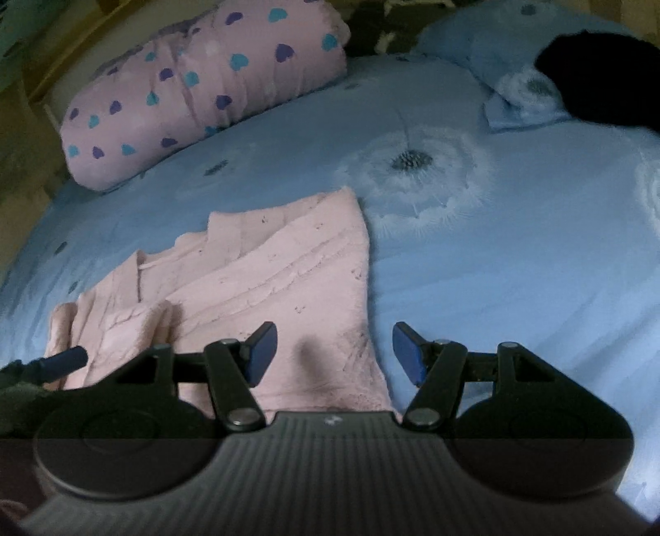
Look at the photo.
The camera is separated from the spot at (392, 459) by 4.4 centimetres.
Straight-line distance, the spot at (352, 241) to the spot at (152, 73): 74.4 centimetres.
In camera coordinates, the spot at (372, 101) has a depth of 51.7 centimetres.
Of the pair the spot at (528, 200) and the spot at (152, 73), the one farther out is the spot at (152, 73).
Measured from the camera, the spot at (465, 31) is 51.5 centimetres away.
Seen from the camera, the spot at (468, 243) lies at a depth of 22.5 centimetres.
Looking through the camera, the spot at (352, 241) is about 24.2 centimetres away.
